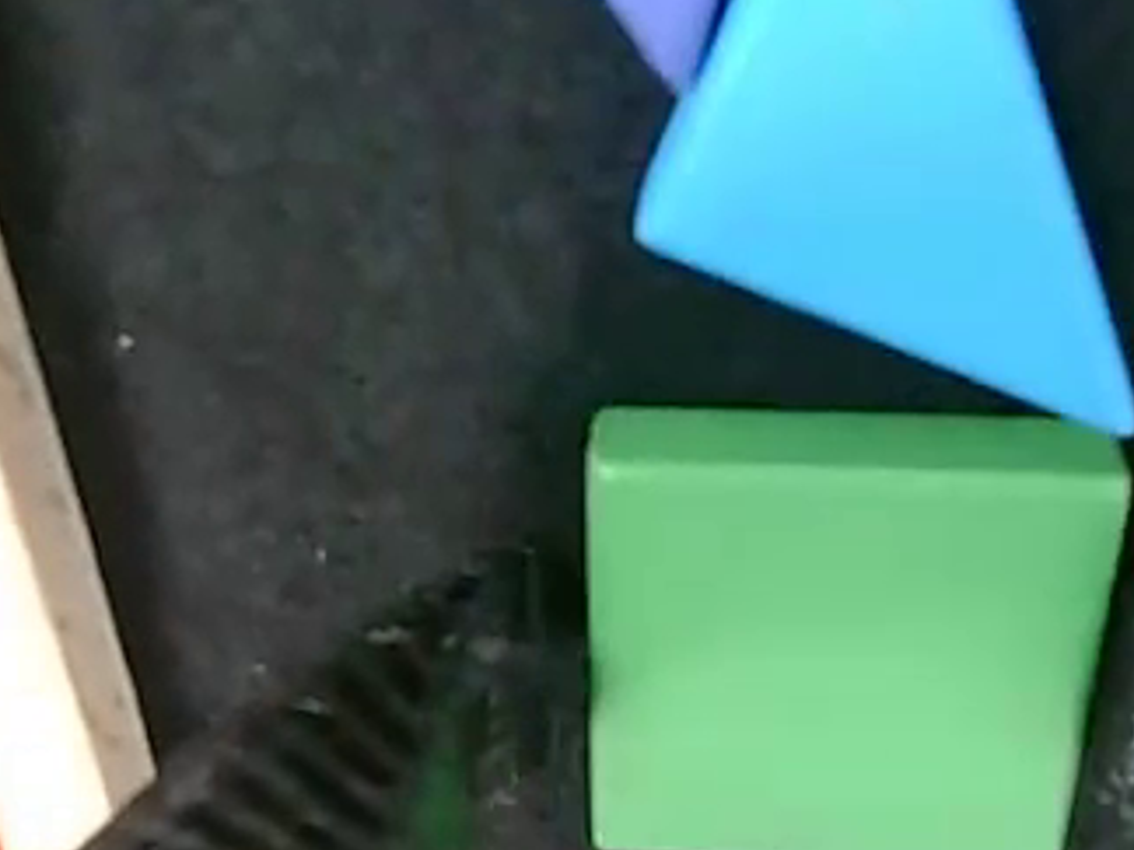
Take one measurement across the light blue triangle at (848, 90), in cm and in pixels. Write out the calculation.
True size ≈ 2.2 cm
Opposite edges: (658, 148), (1027, 36)
Size in the image = √((1027 − 658)² + (148 − 36)²) = 386 px
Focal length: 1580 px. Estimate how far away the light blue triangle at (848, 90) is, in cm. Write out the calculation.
Depth = focal length × true size ÷ size in the image = 1580 × 2.2 ÷ 386 = 9.0 cm
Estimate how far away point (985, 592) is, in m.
0.113
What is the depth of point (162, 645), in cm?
12.6
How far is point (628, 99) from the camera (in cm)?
10.0
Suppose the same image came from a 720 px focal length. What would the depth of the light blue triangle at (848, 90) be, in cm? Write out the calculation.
Depth = focal length × true size ÷ size in the image = 720 × 2.2 ÷ 386 = 4.1 cm
